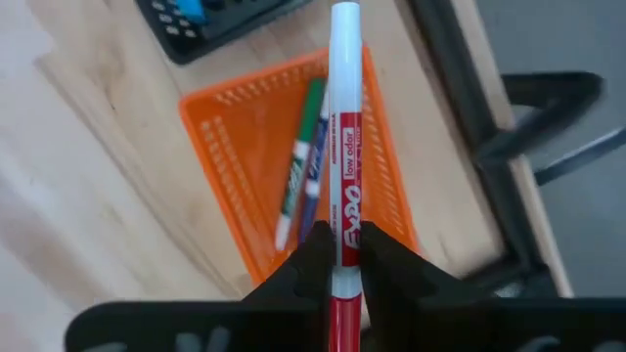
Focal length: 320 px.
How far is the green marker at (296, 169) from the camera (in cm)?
25.3
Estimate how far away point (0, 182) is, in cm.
23.7
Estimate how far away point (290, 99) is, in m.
0.24
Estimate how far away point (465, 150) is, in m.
0.26
